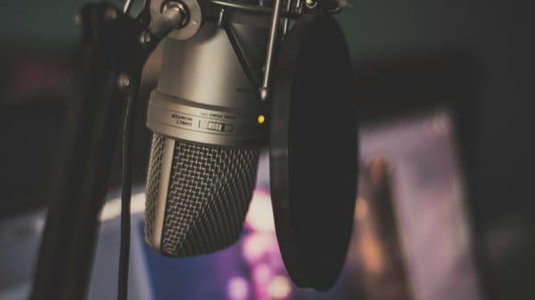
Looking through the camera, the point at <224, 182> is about 461 mm away.
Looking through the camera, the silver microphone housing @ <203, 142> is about 436 mm away.
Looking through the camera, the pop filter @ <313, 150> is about 439 mm away.
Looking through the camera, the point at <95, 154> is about 353 mm away.
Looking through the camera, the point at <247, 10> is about 436 mm away.
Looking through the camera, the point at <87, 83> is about 351 mm away.
